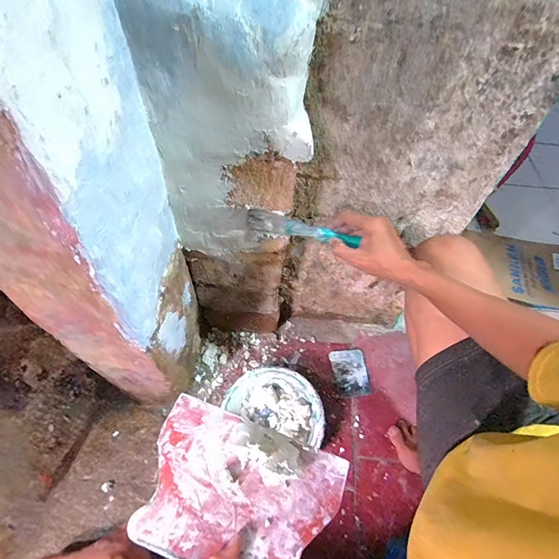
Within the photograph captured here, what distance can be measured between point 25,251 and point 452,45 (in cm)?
45.5

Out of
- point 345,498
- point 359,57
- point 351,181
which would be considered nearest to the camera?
point 359,57

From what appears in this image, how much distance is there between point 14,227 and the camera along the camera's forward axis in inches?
11.02

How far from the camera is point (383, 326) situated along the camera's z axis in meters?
0.85

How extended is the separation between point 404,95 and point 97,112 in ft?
1.04

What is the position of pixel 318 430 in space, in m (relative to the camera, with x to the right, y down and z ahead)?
(0.074, 0.287, 0.651)

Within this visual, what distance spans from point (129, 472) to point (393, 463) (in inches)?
20.02

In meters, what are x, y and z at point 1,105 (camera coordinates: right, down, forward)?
(-0.158, -0.099, 0.194)

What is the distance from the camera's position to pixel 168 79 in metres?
0.34

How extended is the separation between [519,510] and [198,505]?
0.29m

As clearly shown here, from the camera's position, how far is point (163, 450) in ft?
1.25

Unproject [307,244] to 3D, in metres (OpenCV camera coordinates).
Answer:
(0.050, -0.063, 0.618)

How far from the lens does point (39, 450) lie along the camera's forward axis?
2.292 feet

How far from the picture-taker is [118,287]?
1.210 ft

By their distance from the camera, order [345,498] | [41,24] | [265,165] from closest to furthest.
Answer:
[41,24] → [265,165] → [345,498]

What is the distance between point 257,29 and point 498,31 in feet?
0.76

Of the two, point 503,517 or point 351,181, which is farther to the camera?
point 351,181

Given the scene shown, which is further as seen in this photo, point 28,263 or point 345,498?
point 345,498

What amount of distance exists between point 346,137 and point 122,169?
0.896 feet

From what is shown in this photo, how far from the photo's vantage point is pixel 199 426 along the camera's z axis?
1.306ft

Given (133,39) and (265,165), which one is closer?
(133,39)

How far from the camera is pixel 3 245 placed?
0.30 m

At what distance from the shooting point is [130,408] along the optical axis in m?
0.72
